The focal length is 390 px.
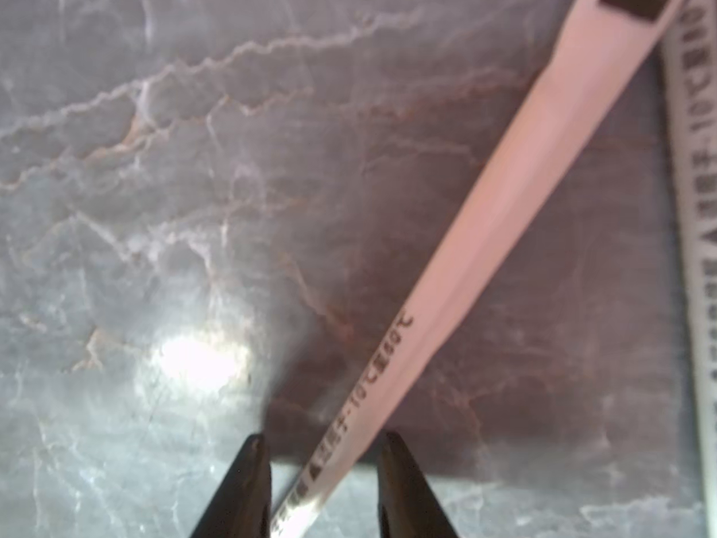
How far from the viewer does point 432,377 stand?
97 millimetres

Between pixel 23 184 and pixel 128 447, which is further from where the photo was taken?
pixel 128 447

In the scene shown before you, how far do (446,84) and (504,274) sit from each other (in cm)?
4.0

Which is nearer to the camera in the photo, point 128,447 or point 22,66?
point 22,66

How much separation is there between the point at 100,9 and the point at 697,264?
0.442ft

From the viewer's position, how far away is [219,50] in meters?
0.075

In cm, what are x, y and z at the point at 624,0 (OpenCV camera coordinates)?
(4.8, -4.6, 7.2)

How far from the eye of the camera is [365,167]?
82 millimetres

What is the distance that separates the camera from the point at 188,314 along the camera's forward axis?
0.092m

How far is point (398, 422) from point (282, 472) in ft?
0.111

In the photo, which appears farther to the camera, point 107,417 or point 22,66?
point 107,417

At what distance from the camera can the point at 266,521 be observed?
0.315ft

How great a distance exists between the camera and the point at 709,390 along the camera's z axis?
98 millimetres

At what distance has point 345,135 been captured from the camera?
0.080 m

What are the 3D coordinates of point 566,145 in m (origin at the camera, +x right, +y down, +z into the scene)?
(0.041, -0.023, 0.080)

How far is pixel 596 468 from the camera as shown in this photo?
10.4 cm

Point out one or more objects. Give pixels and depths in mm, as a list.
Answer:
- table [74, 138]: 79 mm

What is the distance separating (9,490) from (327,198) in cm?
12.2
